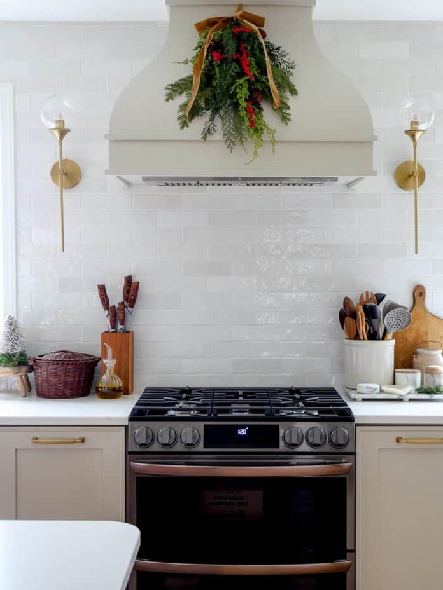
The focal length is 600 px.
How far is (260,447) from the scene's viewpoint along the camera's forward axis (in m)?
2.47

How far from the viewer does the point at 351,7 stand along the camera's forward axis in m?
2.88

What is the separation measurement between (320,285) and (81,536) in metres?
2.00

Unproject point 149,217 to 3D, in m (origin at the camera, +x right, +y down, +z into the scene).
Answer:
(-0.37, -0.40, 3.10)

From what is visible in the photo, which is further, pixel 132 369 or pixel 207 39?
pixel 132 369

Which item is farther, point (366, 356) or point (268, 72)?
point (366, 356)

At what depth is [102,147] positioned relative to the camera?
3086 mm

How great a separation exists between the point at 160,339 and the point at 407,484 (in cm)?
137

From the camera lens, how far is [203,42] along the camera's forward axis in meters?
2.54

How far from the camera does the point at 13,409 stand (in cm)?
268

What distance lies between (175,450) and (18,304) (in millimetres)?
1231

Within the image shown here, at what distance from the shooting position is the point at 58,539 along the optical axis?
1.38 meters

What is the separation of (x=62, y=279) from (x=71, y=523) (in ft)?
5.96

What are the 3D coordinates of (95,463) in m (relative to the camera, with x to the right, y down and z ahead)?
(-0.52, 0.70, 2.52)

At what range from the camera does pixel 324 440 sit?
2470mm

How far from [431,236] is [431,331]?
49 centimetres

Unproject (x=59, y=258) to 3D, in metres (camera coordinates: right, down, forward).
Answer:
(-0.83, -0.19, 3.12)

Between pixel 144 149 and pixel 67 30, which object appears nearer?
pixel 144 149

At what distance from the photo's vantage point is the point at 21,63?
121 inches

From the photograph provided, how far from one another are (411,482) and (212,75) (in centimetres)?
190

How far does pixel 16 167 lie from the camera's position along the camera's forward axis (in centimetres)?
310
